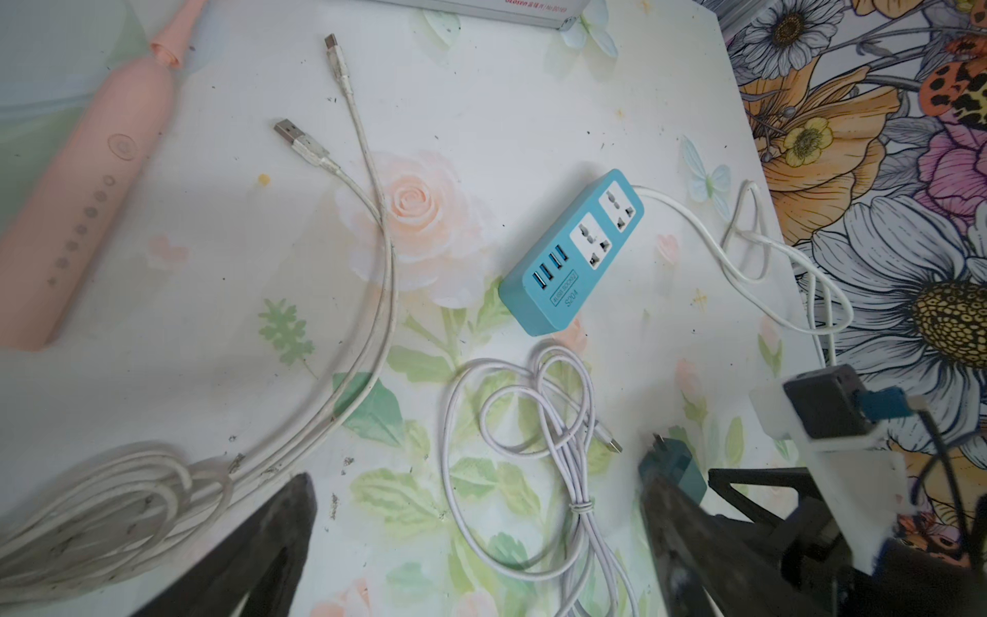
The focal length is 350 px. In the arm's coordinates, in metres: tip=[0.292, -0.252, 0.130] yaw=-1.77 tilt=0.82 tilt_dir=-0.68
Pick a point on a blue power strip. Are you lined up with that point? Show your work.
Blue power strip: at (573, 251)
Spot straight below the gripper: (387, 436)
Gap right in the picture ≈ 0.128 m
Gap up in the picture ≈ 0.122 m
Picture right, in the arm's axes = (cos(yaw), sin(yaw)) = (cos(-1.77), sin(-1.77)) = (-0.198, -0.980)
Picture up, in the arm's axes = (-sin(yaw), cos(yaw)) = (0.980, -0.198)
Move = gap right * picture right + gap up * picture up = 0.128 * (-0.198, -0.980) + 0.122 * (0.980, -0.198) = (0.094, -0.150) m
Target = tip + move = (0.292, -0.252) + (0.094, -0.150) = (0.386, -0.402) m
Distance to move = sqrt(0.094^2 + (-0.150)^2) = 0.177 m
Lined up (within 0.02 m)? 0.177 >= 0.02, so no
